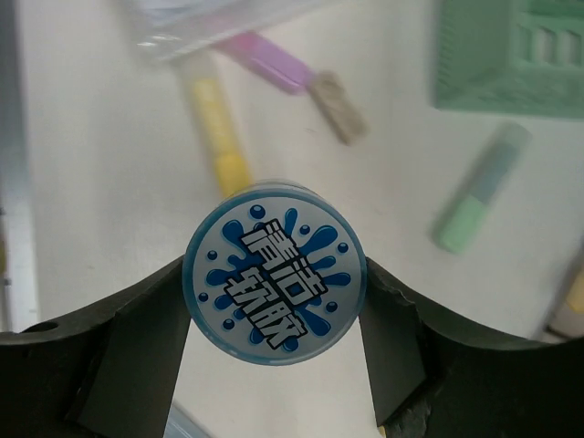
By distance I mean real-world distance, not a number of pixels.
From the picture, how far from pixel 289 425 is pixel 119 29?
0.321 metres

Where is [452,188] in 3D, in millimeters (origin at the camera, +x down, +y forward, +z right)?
(-29, 287, 129)

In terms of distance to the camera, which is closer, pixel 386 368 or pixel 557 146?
pixel 386 368

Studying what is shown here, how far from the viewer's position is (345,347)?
0.284m

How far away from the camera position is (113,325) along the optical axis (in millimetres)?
78

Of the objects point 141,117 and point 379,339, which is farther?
point 141,117

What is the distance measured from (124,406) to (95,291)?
0.666 feet

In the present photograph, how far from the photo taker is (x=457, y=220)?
290mm

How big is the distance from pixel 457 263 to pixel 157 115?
260 mm

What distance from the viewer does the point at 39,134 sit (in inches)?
9.68

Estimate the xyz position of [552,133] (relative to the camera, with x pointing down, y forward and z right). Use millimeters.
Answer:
(-76, 295, 217)

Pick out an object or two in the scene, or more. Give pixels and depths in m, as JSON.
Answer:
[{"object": "yellow highlighter", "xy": [219, 137], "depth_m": 0.259}, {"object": "green highlighter", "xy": [479, 199], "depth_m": 0.291}, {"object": "tan eraser", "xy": [336, 108], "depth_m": 0.267}, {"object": "round blue jar", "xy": [276, 269], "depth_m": 0.119}, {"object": "purple eraser", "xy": [274, 62], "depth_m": 0.254}]

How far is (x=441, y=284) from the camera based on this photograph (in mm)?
291

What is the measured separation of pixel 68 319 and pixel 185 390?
21.6 cm

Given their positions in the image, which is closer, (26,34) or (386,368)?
(386,368)

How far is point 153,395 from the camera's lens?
9.9cm

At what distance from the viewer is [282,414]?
0.280m

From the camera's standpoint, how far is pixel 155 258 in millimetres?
260
